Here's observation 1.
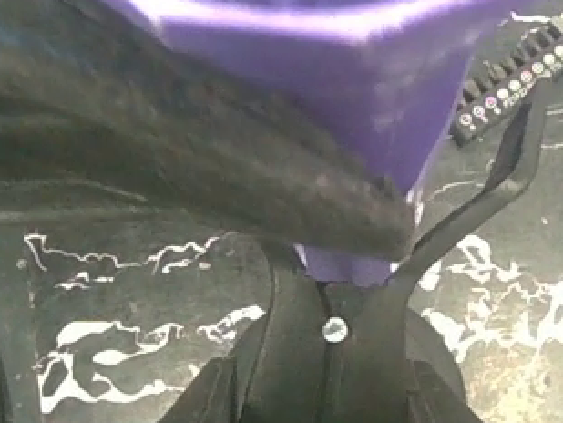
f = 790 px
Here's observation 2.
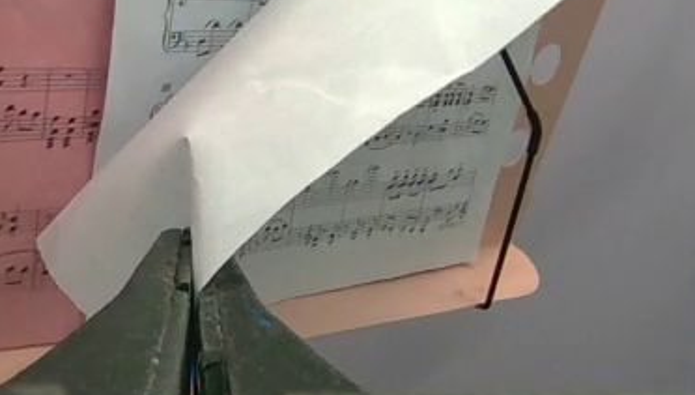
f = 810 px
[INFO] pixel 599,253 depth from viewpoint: 24 inches.
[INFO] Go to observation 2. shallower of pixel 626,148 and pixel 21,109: Pixel 21,109.
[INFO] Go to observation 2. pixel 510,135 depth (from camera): 16 inches.
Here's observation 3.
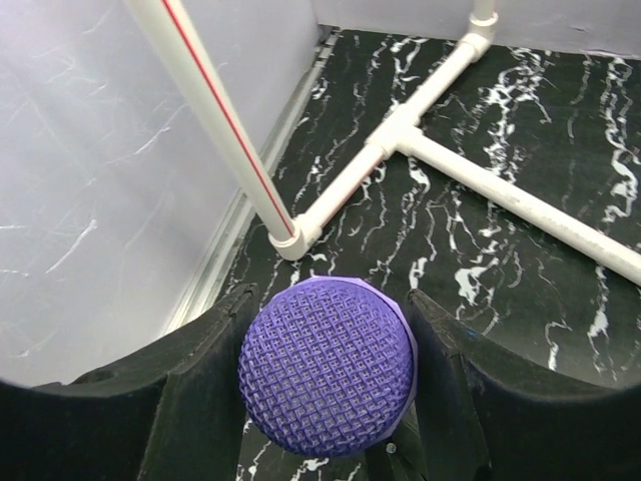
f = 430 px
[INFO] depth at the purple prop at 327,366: 4 inches.
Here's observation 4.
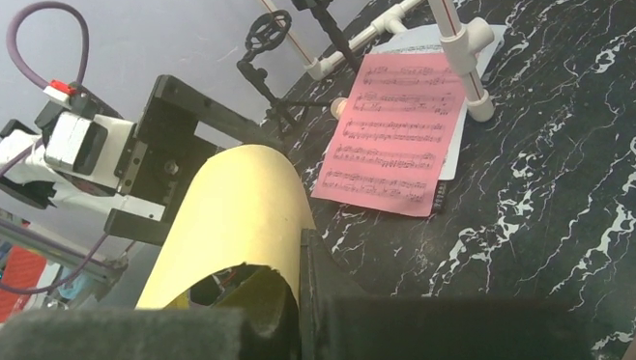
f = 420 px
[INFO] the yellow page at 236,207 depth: 5 inches.
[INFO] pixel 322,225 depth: 28 inches.
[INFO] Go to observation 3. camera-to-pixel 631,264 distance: 15 inches.
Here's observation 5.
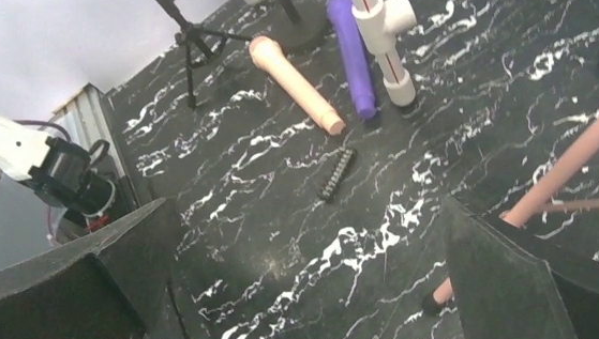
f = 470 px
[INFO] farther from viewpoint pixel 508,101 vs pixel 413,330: Pixel 508,101.
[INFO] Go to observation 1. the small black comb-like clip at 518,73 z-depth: 14 inches.
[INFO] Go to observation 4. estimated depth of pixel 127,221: 13 inches.
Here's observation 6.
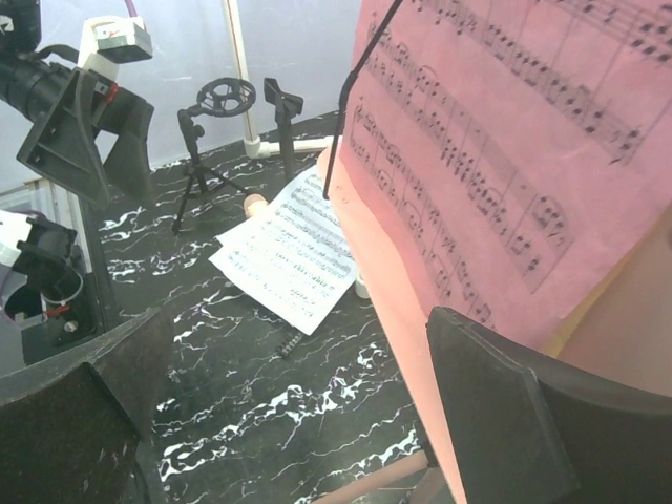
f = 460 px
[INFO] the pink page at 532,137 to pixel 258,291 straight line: 24 inches.
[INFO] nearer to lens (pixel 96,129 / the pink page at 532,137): The pink page at 532,137.
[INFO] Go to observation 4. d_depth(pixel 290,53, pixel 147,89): 6 inches.
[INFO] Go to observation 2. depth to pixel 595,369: 24 inches.
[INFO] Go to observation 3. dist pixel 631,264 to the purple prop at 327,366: 16 inches.
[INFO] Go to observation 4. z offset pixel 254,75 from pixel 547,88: 5 inches.
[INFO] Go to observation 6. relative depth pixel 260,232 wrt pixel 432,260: 22 inches.
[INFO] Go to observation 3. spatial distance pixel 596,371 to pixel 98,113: 19 inches.
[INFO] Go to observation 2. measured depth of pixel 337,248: 14 inches.
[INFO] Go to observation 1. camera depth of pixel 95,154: 3 inches.
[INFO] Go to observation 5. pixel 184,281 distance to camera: 25 inches.
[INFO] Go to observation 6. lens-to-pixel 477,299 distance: 7 inches.
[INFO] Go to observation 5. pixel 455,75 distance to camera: 24 inches.
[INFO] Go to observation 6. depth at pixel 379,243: 10 inches.
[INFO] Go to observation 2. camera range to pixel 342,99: 6 inches.
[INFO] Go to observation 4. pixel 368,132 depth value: 28 inches.
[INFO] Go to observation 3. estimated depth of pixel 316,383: 4 inches.
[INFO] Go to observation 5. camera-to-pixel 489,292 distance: 4 inches.
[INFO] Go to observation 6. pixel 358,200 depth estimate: 12 inches.
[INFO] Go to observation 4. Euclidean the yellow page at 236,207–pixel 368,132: 23 inches.
